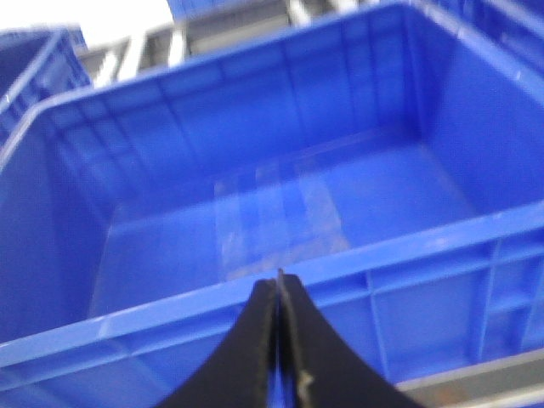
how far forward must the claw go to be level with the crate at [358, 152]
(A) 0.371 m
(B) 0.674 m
A
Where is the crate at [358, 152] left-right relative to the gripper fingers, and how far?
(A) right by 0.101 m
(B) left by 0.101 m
A
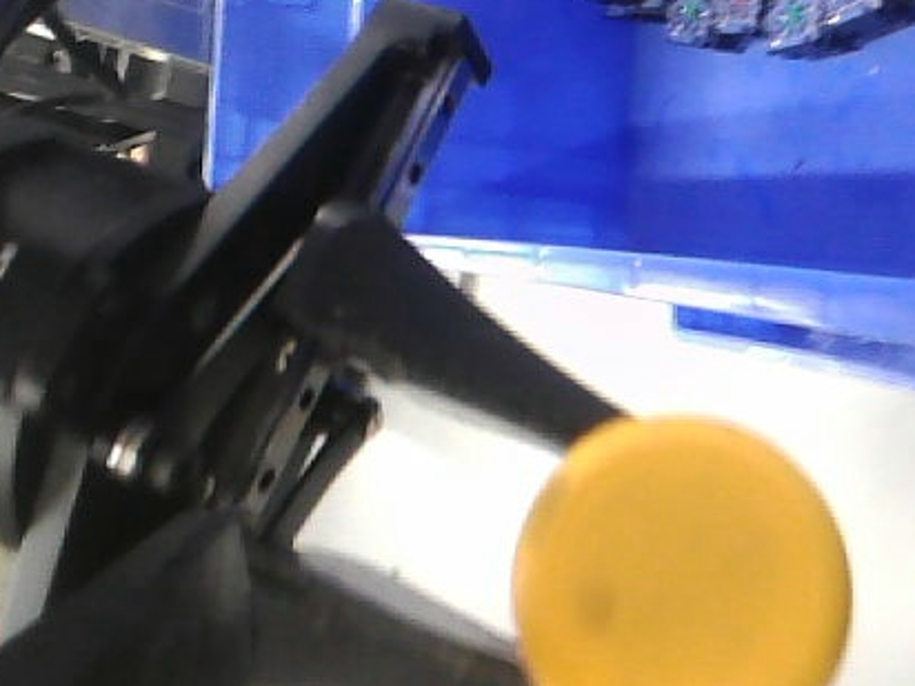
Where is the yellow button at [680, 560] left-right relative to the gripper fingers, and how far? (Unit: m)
Right by 0.008 m.
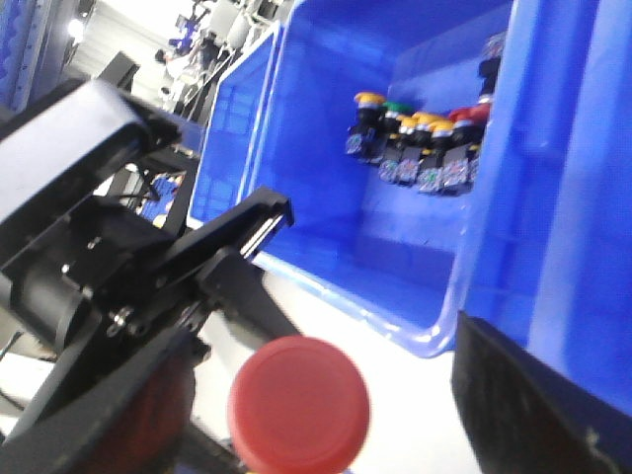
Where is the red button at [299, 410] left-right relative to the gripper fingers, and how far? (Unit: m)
Left by 0.006 m.
